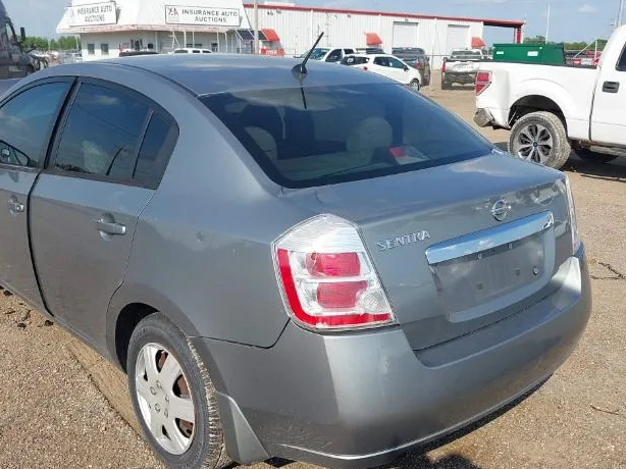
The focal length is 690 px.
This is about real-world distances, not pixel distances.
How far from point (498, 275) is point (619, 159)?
983 cm

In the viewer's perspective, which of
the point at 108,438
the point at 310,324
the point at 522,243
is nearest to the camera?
the point at 310,324

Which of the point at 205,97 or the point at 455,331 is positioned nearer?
the point at 455,331

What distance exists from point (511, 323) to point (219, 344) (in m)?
1.10

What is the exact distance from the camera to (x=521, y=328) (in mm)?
2601

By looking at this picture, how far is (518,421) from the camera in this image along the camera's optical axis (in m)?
3.24

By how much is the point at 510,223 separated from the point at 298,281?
90cm

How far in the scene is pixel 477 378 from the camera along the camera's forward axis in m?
2.41

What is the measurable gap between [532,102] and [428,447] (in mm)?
7732

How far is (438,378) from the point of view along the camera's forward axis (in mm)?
2290

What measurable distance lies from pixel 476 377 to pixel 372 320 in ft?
1.61

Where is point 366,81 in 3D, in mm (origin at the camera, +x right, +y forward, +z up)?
(272, 3502, 777)

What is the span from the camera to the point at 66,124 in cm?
341

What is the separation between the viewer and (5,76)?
27.1m

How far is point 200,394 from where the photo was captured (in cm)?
257

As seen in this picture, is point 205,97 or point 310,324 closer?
point 310,324

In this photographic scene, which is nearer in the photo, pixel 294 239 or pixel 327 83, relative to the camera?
pixel 294 239

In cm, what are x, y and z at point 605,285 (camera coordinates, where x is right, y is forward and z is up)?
(217, 504, -38)

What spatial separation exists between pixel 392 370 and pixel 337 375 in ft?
0.59

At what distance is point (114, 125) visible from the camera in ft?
10.2

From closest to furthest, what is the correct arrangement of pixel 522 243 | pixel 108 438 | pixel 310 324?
pixel 310 324, pixel 522 243, pixel 108 438

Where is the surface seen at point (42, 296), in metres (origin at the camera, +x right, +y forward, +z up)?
(-1.42, 3.65, -0.33)

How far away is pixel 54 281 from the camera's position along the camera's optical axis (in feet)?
11.3
